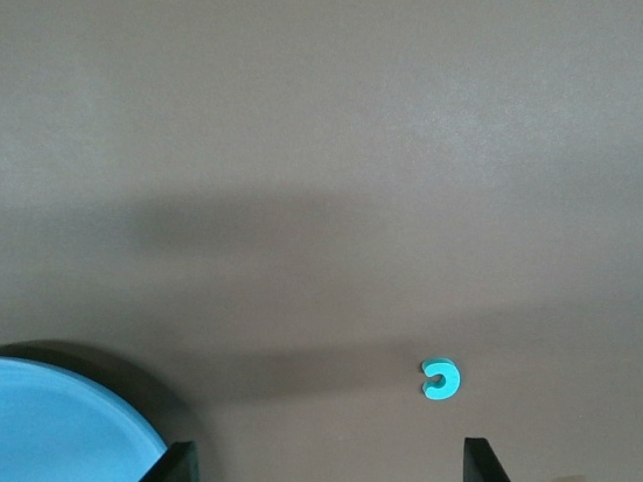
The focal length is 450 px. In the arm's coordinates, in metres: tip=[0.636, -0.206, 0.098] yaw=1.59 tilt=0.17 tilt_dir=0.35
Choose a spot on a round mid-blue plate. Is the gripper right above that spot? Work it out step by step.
Round mid-blue plate: pixel (69, 446)
Spot straight below the gripper: (333, 338)
Gap right in the image ≈ -0.161 m
Gap up in the image ≈ -0.060 m
Image right, in the arm's axes = (cos(yaw), sin(yaw)) = (cos(1.59), sin(1.59)) = (-0.019, 1.000)
Image up, in the arm's axes = (-sin(yaw), cos(yaw)) = (-1.000, -0.019)
Move = gap right × image right + gap up × image up = -0.161 × (-0.019, 1.000) + (-0.060) × (-1.000, -0.019) = (0.063, -0.160) m
New position = tip + move = (0.636, -0.206) + (0.063, -0.160) = (0.699, -0.366) m
Distance to move = √(0.063² + (-0.160)²) = 0.172 m
Lined up (within 0.02 m)? 0.172 ≥ 0.02, so no
